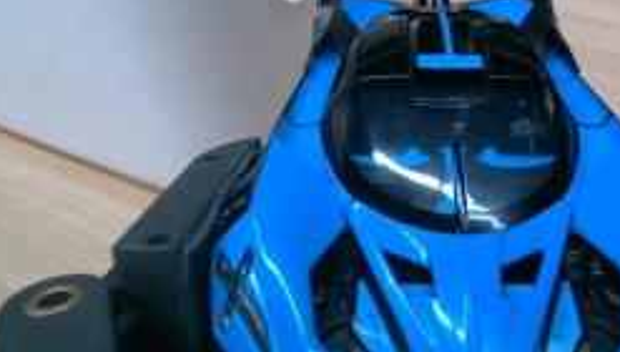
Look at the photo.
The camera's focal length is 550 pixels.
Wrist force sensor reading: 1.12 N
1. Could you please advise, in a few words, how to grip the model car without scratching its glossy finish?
Gently, with soft, padded fingertips.
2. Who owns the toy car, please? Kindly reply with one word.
Unknown
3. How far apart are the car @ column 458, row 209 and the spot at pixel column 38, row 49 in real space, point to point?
Estimated: 19.6cm.
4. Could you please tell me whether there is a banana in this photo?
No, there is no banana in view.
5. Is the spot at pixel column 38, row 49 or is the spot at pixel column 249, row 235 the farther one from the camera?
The spot at pixel column 38, row 49 is the farther one.
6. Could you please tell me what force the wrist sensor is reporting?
The wrist sensor is reporting a force of 1.12 N.
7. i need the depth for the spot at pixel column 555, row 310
6.2cm from the camera.
